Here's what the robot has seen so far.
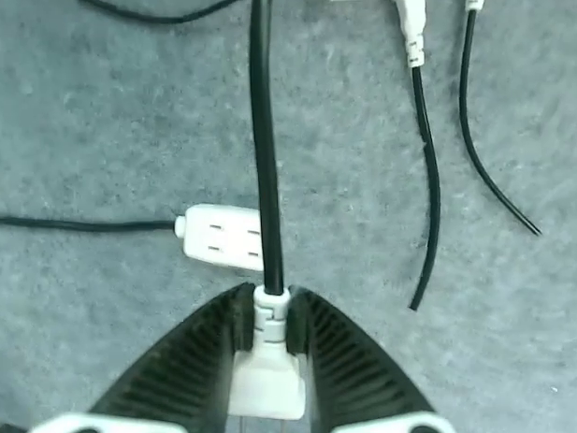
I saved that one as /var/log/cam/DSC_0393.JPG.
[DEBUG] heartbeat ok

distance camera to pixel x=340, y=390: 87 millimeters.
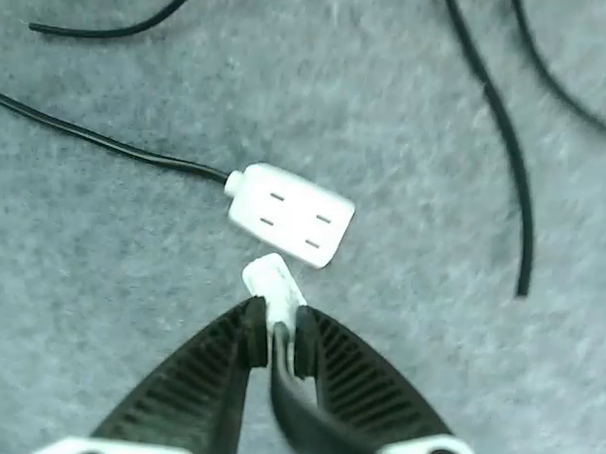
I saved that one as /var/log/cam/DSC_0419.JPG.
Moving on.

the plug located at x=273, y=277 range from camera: 149 millimeters.
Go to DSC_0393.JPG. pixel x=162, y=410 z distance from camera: 81 millimeters.
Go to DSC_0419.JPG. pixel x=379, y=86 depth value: 185 millimeters.
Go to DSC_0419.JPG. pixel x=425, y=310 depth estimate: 200 millimeters.
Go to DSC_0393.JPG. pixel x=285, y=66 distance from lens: 221 millimeters.
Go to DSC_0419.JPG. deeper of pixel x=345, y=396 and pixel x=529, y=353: Pixel x=529, y=353.
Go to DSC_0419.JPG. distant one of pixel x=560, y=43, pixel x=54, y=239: Pixel x=54, y=239.
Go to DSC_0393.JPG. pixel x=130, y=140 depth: 236 millimeters.
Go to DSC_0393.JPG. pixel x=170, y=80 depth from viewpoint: 228 millimeters.
